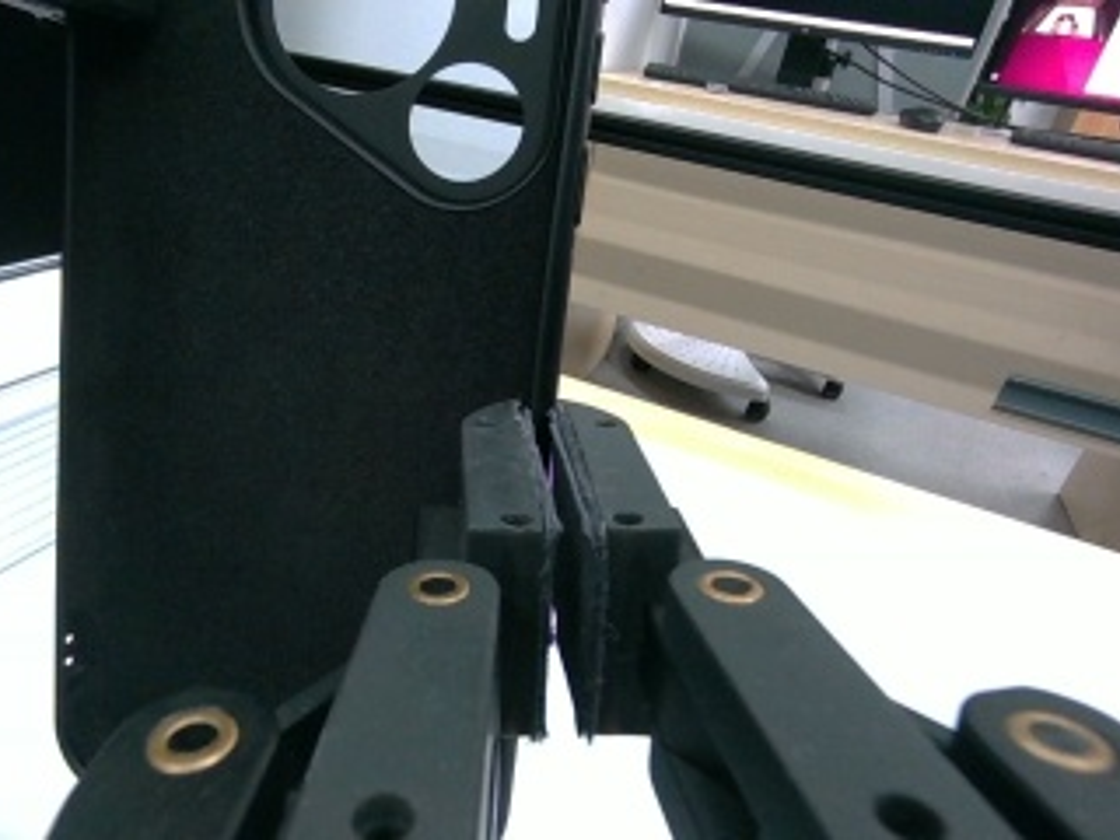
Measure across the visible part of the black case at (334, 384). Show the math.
True span ≈ 9.2 cm
Edges: (64, 380), (554, 388)
Apparent span = √((554 − 64)² + (388 − 380)²) = 490 px
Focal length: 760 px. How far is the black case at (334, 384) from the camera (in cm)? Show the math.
Distance from the camera = focal length × true span ÷ apparent span = 760 × 9.2 ÷ 490 = 14.3 cm
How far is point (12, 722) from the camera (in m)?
0.23
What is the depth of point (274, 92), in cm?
11.9
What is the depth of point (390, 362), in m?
0.14
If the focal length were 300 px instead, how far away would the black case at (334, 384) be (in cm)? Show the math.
Distance from the camera = focal length × true span ÷ apparent span = 300 × 9.2 ÷ 490 = 5.6 cm
